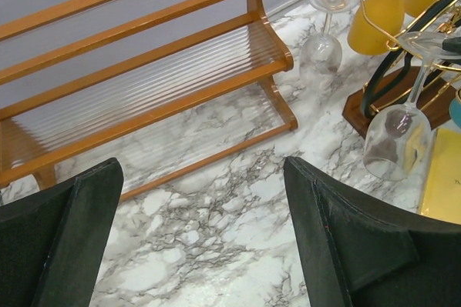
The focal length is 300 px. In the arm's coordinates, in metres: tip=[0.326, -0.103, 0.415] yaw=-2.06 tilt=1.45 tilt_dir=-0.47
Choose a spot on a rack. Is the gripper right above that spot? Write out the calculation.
Rack: pixel (78, 115)
Where the gripper would land: (242, 272)
Offset right in the image ≈ -0.254 m
Offset up in the image ≈ 0.225 m
Image right, in the arm's axes = (cos(yaw), sin(yaw)) = (cos(-2.06), sin(-2.06)) = (-0.470, -0.883)
Image up, in the arm's axes = (-sin(yaw), cos(yaw)) = (0.883, -0.470)
Move = offset right × image right + offset up × image up = -0.254 × (-0.470, -0.883) + 0.225 × (0.883, -0.470) = (0.318, 0.119) m
New position = tip + move = (0.326, -0.103) + (0.318, 0.119) = (0.644, 0.016) m
Distance to move = √(0.318² + 0.119²) = 0.340 m
Lined up (within 0.02 m)? 0.340 ≥ 0.02, so no
